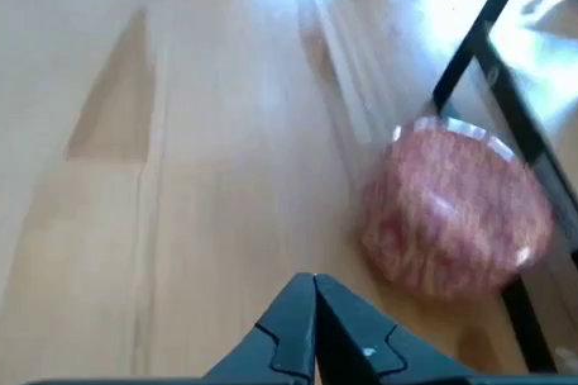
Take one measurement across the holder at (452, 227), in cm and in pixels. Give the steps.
Physical span: about 6.7 cm
Edges: (417, 294), (498, 140)
Span in pixels = sqrt((498 - 417)^2 + (294 - 140)^2) = 174 px
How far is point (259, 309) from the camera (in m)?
0.140
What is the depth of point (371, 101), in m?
0.221
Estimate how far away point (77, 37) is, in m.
0.206
